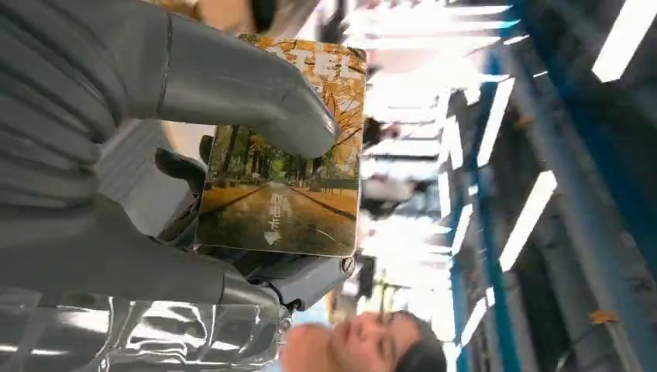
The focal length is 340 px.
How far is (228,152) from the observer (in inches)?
4.69

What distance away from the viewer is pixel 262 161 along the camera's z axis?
118 millimetres

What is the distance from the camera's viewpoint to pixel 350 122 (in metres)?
0.124

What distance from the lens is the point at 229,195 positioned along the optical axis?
0.377 ft
